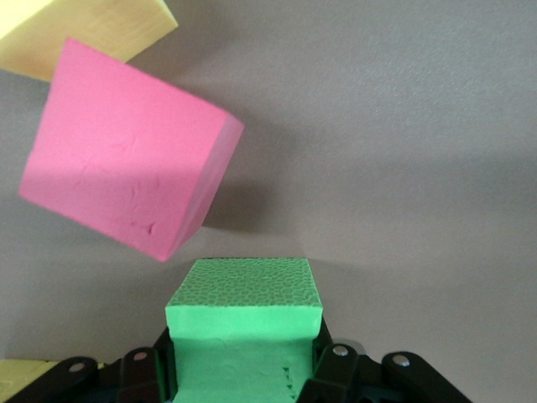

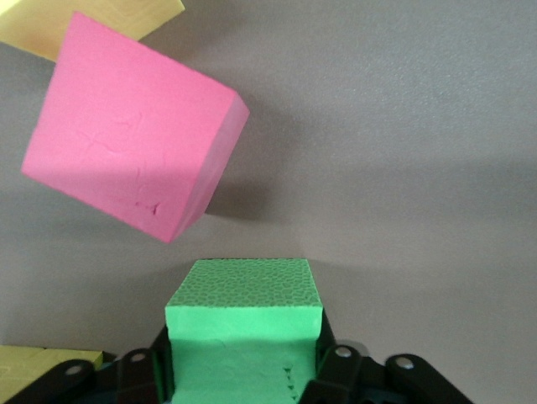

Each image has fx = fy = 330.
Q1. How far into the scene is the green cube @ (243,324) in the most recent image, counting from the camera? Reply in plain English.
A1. Relative to the camera, the green cube @ (243,324) in the most recent image sits at a depth of 118 millimetres.

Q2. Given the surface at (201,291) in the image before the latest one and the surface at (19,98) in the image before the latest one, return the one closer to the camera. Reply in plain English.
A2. Of the surface at (201,291) in the image before the latest one and the surface at (19,98) in the image before the latest one, the lower depth value goes to the surface at (201,291) in the image before the latest one.

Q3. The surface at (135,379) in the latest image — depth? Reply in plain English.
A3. The distance from the camera to the surface at (135,379) in the latest image is 98 millimetres.

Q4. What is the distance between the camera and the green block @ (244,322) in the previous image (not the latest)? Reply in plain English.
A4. The green block @ (244,322) in the previous image (not the latest) is at a depth of 117 millimetres.

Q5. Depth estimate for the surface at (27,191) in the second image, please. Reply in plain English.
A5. The depth at the surface at (27,191) in the second image is 177 millimetres.

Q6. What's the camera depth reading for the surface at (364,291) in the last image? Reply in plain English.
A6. Looking through the camera, the surface at (364,291) in the last image is about 180 millimetres away.

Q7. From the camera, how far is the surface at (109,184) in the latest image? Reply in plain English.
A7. The range from the camera to the surface at (109,184) in the latest image is 112 millimetres.

